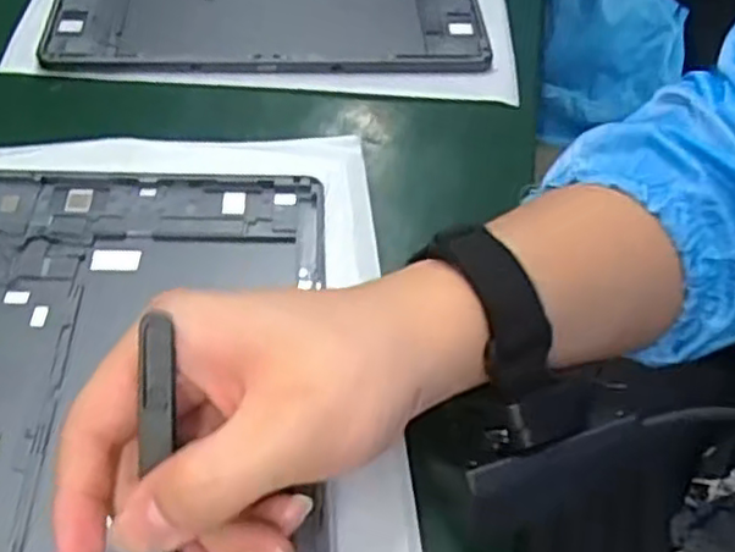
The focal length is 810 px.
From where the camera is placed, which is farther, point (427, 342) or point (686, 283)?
point (686, 283)

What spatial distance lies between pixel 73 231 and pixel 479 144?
21.1 cm

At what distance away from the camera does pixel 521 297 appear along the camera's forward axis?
273 mm

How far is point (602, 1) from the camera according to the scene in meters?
0.759

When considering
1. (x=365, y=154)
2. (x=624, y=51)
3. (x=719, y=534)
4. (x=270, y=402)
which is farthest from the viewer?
(x=624, y=51)

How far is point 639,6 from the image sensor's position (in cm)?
76.5

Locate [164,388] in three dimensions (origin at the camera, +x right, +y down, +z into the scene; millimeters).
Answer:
(-57, 32, 227)

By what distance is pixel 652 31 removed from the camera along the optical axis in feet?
2.549

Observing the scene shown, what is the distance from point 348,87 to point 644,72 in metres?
0.472

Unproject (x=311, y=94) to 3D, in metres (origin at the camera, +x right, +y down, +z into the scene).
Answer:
(-0.030, -0.099, 0.439)

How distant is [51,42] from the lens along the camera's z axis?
0.447m

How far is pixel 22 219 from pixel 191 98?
0.120 meters

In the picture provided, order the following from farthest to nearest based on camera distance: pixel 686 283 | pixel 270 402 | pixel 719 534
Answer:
1. pixel 719 534
2. pixel 686 283
3. pixel 270 402

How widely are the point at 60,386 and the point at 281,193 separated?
0.135 m

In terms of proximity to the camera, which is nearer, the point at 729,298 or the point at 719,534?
the point at 729,298

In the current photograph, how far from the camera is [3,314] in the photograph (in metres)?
0.333

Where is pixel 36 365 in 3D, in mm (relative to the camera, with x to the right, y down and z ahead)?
(-132, 36, 318)

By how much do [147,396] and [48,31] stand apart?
0.312 metres

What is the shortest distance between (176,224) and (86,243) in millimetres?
41

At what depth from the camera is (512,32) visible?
0.485 metres

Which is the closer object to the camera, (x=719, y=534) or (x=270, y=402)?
(x=270, y=402)

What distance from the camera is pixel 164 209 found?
37.5cm

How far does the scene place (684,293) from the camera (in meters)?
0.321
